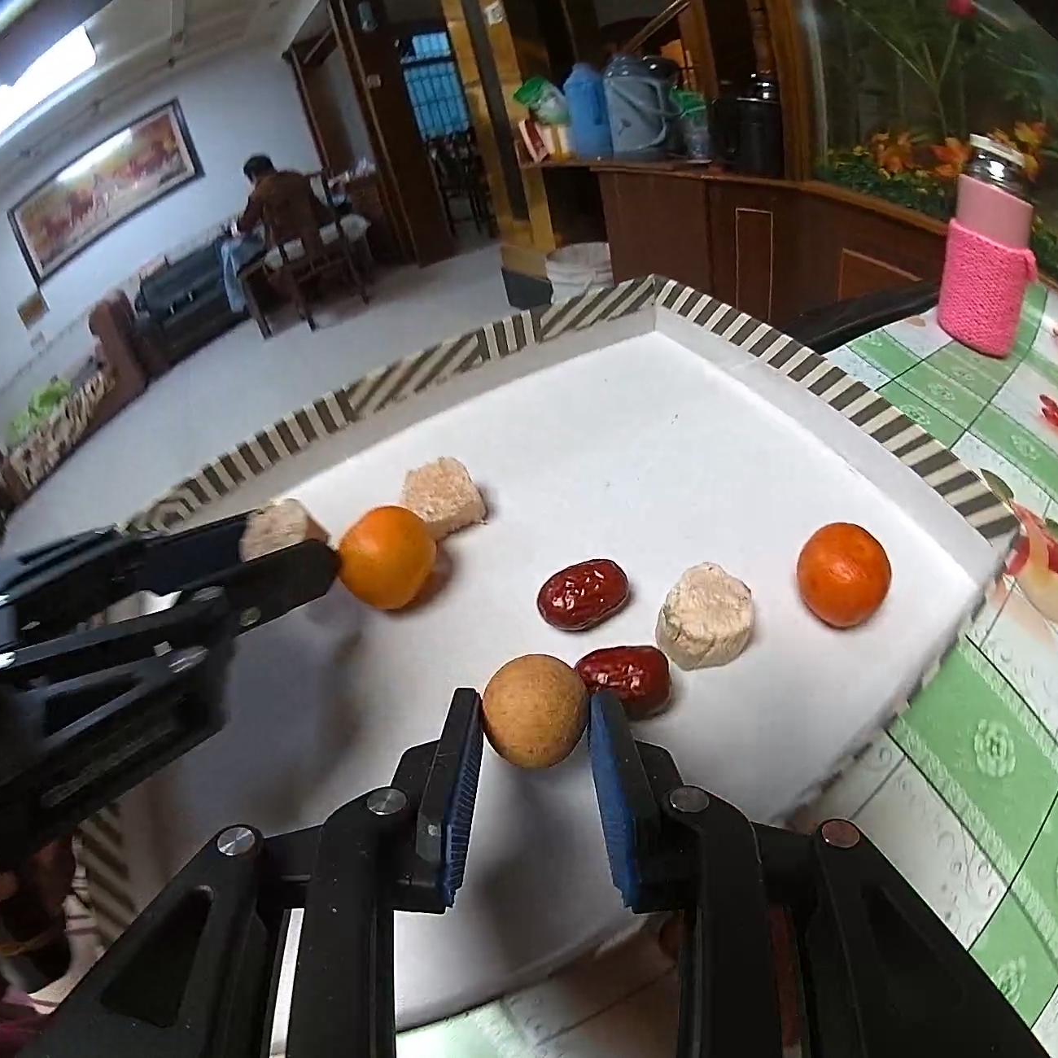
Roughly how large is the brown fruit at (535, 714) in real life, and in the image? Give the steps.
Physical size ≈ 2.6 cm
Edges: (535, 654), (535, 767)
Apparent size = 767 - 654 = 113 px
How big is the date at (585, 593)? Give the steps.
Physical size ≈ 2.9 cm
Edges: (540, 614), (626, 575)
Apparent size = sqrt((626 - 540)^2 + (614 - 575)^2) = 94 px
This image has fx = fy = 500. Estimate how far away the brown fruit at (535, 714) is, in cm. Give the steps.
Depth = focal length * physical size / apparent size = 500 * 2.6 / 113 = 11.5 cm
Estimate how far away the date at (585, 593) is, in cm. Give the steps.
Depth = focal length * physical size / apparent size = 500 * 2.9 / 94 = 15.4 cm
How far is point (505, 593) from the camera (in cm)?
17.1
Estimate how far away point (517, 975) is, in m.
0.098
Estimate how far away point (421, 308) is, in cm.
238.3
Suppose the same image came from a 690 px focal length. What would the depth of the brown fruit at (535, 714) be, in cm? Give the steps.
Depth = focal length * physical size / apparent size = 690 * 2.6 / 113 = 15.9 cm
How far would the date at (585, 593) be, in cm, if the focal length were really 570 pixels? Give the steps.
Depth = focal length * physical size / apparent size = 570 * 2.9 / 94 = 17.6 cm
